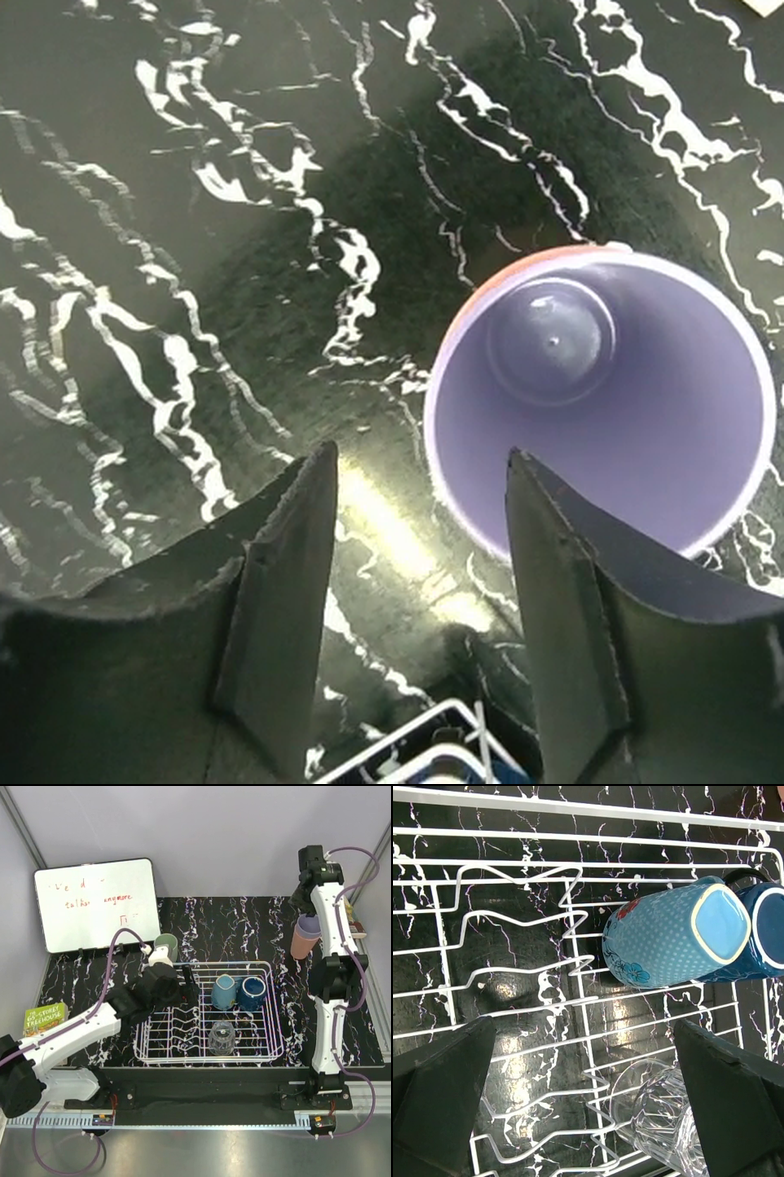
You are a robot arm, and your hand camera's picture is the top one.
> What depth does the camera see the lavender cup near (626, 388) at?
0.273 metres
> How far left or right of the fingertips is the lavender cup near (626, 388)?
right: 0.083 metres
